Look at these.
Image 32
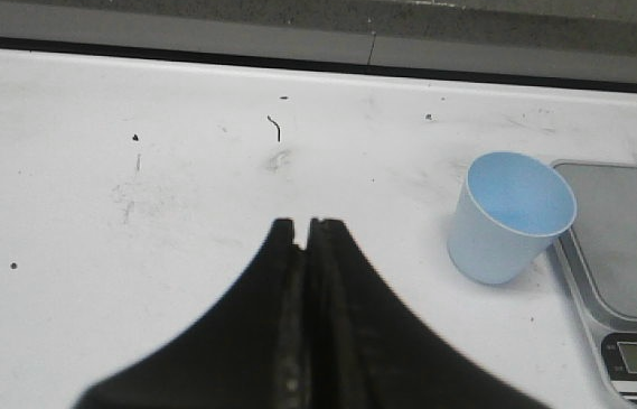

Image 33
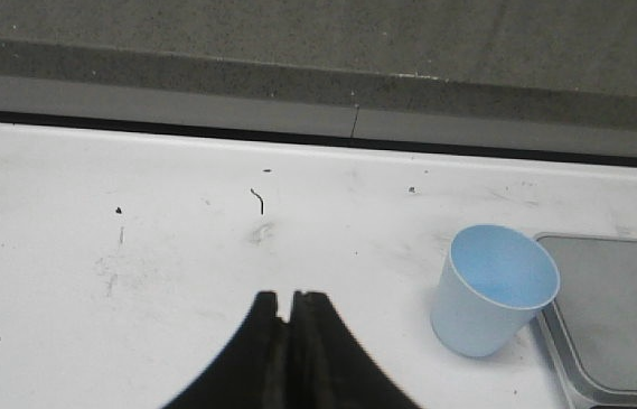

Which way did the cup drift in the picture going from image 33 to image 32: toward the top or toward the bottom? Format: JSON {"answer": "toward the top"}
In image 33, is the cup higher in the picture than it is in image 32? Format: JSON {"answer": "no"}
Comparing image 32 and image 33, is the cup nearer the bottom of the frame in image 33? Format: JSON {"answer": "yes"}
